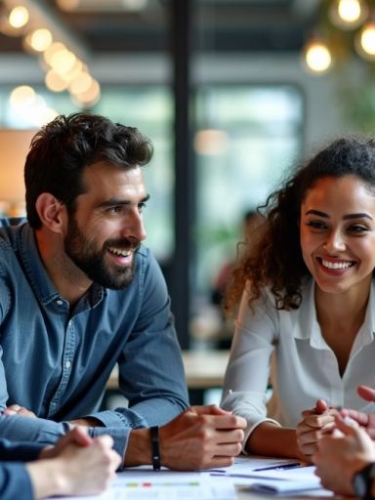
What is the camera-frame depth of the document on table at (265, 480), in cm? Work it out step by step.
Edges: (213, 474), (319, 482)
Real span parallel to the image plane ~ 20.4 cm
Span in the image = sqrt((319 - 213)**2 + (482 - 474)**2) = 106 px
Focal length ~ 1080 px
Depth = focal length * real span / span in the image = 1080 * 20.4 / 106 = 207.8 cm
